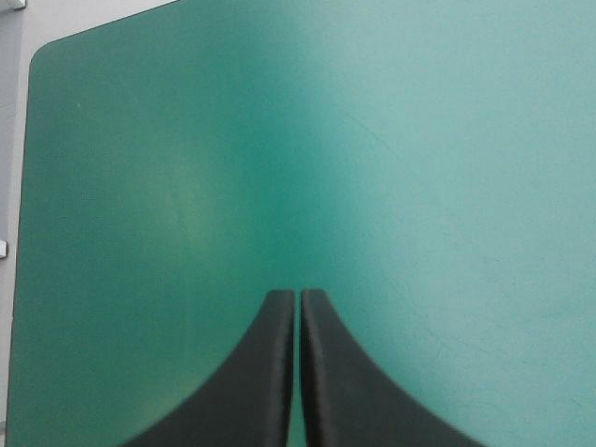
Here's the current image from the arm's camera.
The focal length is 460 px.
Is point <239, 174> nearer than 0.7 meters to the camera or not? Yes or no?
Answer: yes
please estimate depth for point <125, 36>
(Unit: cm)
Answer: 61.7 centimeters
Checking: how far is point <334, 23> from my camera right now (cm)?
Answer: 54.1 centimeters
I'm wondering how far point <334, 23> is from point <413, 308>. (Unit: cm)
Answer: 34.0 centimeters
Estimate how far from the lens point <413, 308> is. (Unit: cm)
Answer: 41.6 centimeters
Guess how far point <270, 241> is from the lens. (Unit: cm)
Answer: 46.9 centimeters
